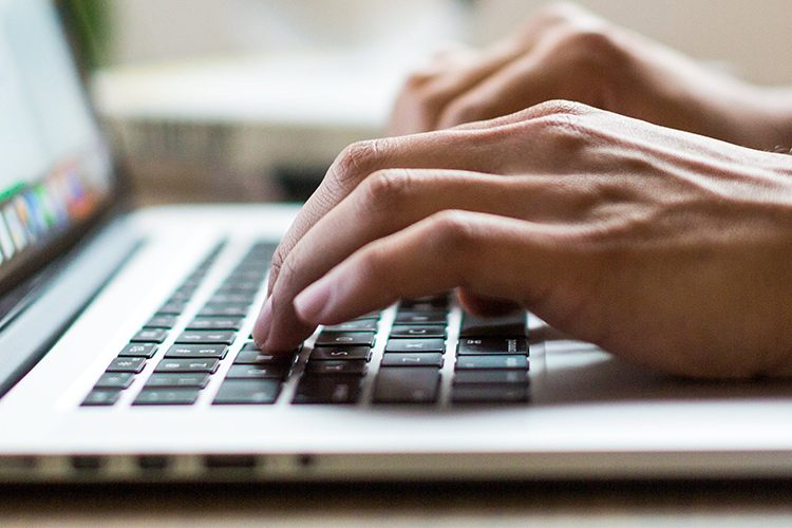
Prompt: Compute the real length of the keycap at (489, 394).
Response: 18 millimetres

